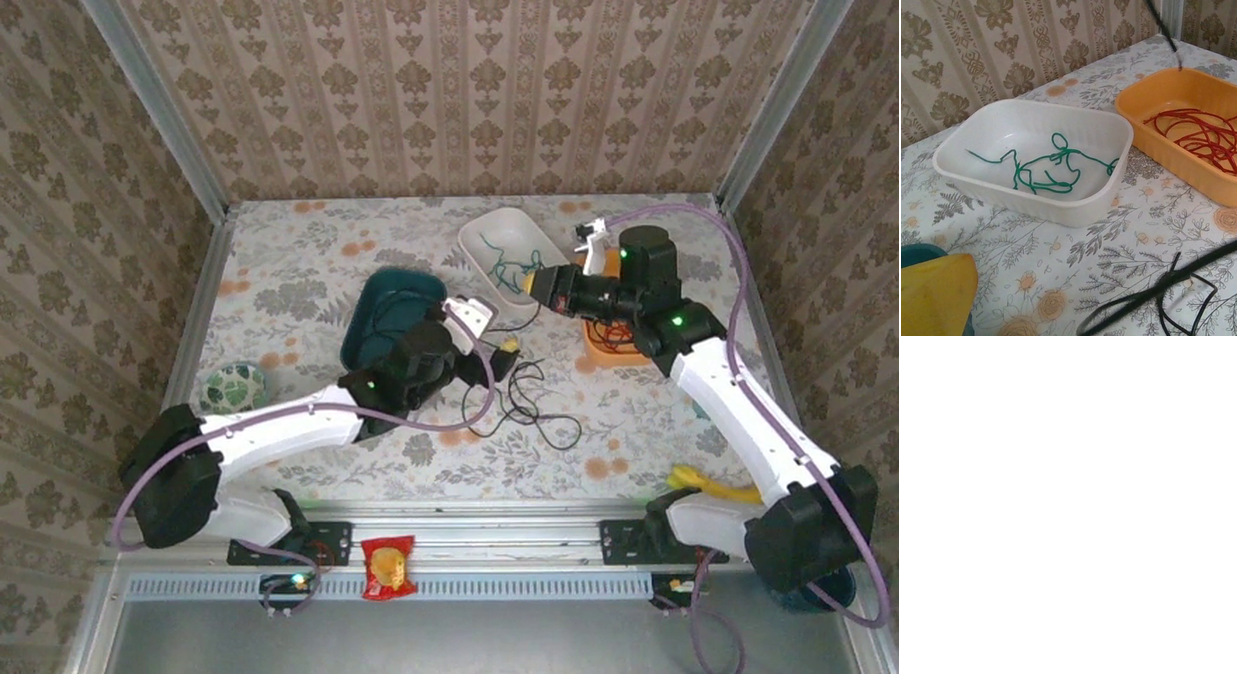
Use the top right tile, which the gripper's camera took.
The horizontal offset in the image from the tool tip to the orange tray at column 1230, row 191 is 0.13 meters right.
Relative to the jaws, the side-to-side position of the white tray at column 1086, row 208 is 0.03 meters left.
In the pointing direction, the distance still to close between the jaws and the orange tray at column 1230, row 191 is 0.20 meters.
